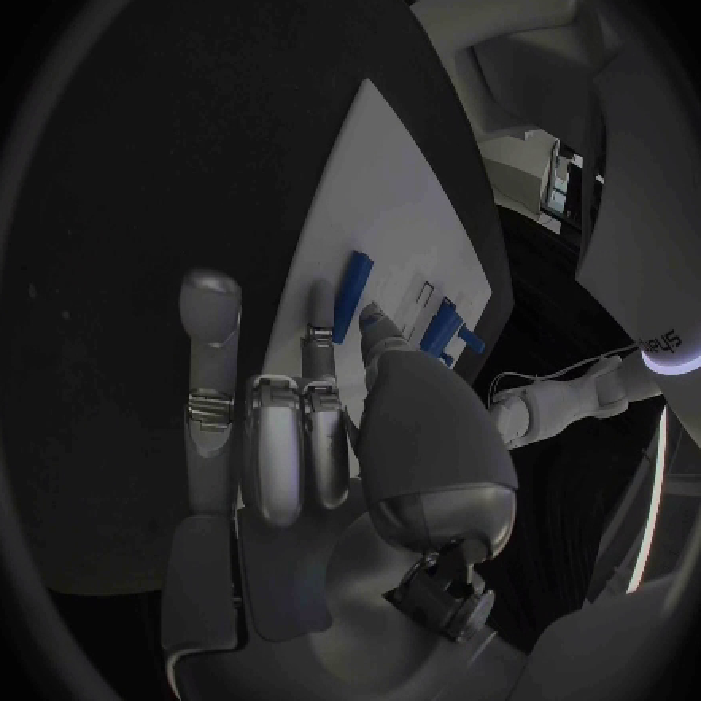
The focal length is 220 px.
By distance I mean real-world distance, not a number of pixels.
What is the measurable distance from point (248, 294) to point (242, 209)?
38 millimetres

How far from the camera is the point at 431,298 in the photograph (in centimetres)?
19.5

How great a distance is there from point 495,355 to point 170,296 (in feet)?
4.73

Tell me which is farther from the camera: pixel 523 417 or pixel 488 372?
pixel 488 372

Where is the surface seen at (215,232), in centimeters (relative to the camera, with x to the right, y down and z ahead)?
(-6.4, -4.6, 8.5)

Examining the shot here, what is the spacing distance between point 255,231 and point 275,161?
30 millimetres

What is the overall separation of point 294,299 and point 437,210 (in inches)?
5.42

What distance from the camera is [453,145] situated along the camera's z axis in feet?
0.46

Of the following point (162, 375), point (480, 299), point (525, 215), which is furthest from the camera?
point (525, 215)

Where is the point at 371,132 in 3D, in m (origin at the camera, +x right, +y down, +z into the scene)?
(0.012, -0.101, 0.100)

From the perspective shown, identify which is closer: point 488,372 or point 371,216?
point 371,216

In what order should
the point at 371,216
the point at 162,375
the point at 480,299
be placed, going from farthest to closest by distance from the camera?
the point at 480,299 > the point at 371,216 > the point at 162,375

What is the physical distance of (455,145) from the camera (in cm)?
14.1

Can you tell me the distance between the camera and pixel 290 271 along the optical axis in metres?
0.12

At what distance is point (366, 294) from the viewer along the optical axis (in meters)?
0.16

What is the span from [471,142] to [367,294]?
16.5cm

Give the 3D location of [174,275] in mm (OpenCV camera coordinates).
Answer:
(-86, -30, 81)

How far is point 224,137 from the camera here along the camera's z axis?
0.218 ft

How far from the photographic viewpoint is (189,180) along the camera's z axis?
0.07 metres

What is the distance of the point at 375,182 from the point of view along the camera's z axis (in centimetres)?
11.8

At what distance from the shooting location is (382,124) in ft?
0.33

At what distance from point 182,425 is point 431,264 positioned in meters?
0.23

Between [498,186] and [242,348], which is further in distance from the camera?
[498,186]
